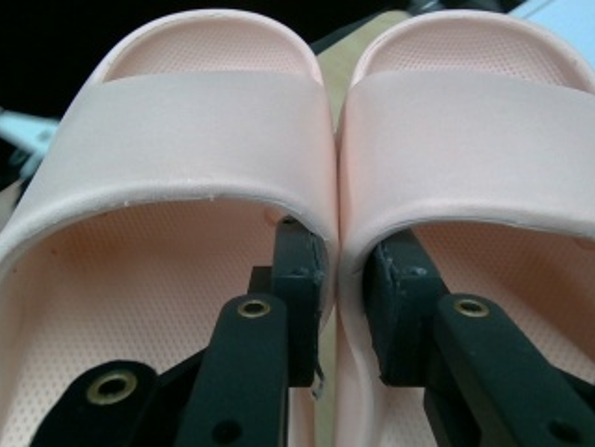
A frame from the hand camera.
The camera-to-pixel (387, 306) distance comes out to 7.5 cm.
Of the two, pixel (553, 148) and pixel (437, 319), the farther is pixel (553, 148).
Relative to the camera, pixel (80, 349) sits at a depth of 12.8 cm.
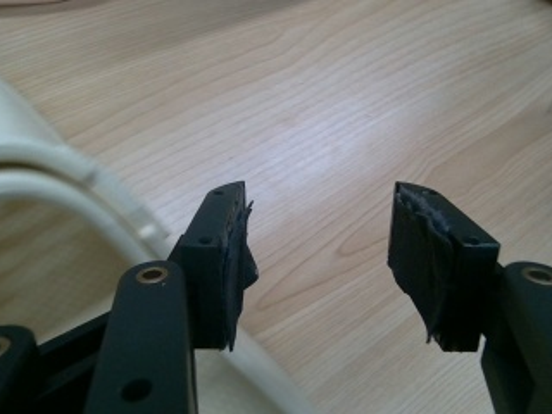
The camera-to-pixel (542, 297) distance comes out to 6.3 cm.
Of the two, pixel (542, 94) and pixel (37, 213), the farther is pixel (542, 94).
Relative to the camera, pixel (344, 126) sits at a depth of 21.8 cm.
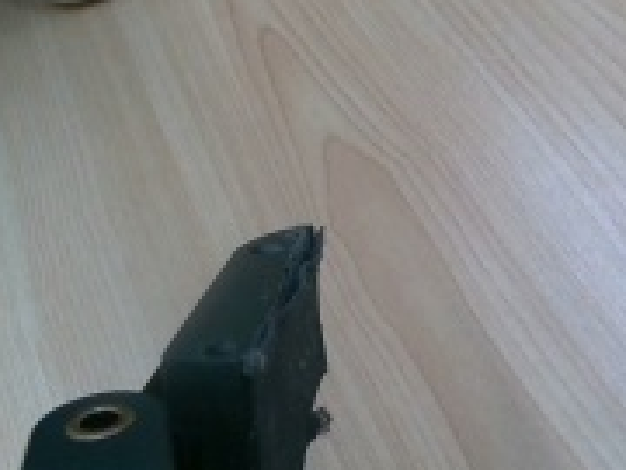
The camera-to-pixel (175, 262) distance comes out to 23.6 cm.
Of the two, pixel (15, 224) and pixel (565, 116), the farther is pixel (15, 224).
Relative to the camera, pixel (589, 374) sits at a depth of 17.7 cm.
